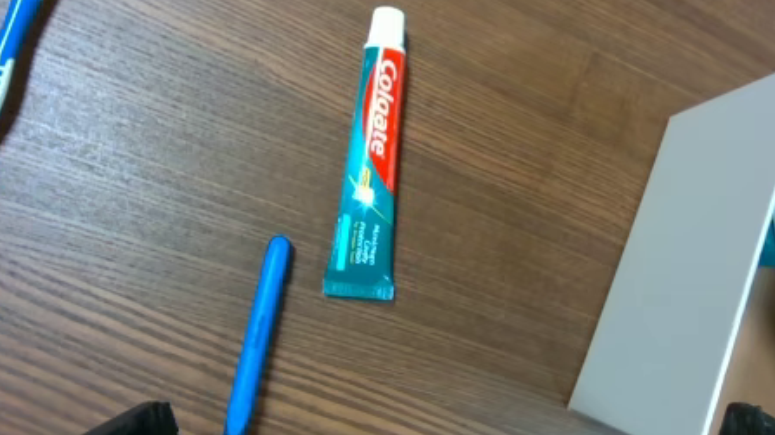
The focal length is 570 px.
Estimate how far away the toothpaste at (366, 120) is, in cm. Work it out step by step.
Physical span ≈ 13.6 cm
Edges: (359, 297), (371, 21)
Apparent span = √((371 - 359)² + (297 - 21)²) = 276 px
Depth = focal length × physical span / apparent span = 570 × 13.6 / 276 = 28.1 cm
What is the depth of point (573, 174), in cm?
31.9
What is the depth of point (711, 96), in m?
0.35
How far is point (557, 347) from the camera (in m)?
0.31
